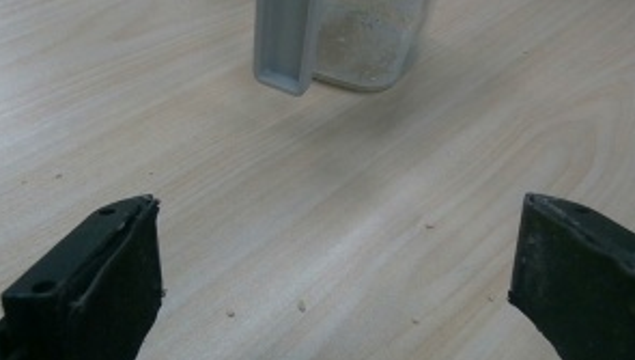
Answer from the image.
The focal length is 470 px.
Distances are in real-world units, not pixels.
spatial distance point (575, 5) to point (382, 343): 0.292 meters
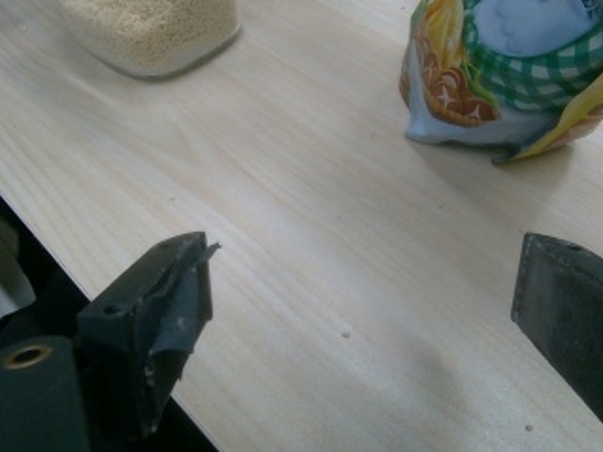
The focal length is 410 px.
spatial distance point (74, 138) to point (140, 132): 0.028 meters
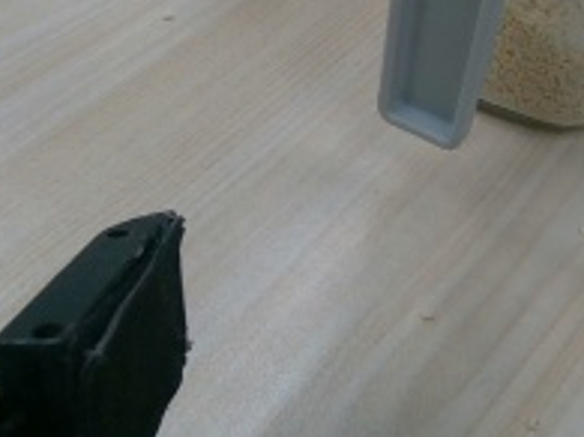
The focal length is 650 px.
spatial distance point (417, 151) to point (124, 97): 0.087 meters
